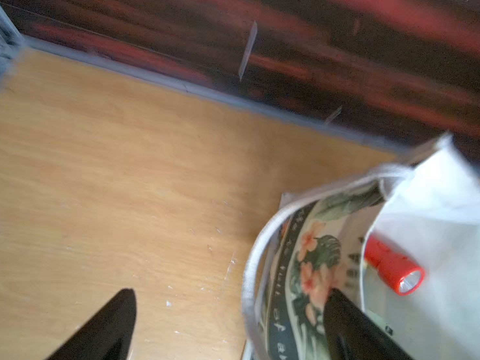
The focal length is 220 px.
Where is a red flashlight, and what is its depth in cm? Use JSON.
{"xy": [391, 269], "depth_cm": 29.3}
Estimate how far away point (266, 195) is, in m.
0.419
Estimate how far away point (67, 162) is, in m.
0.361
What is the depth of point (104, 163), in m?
0.373
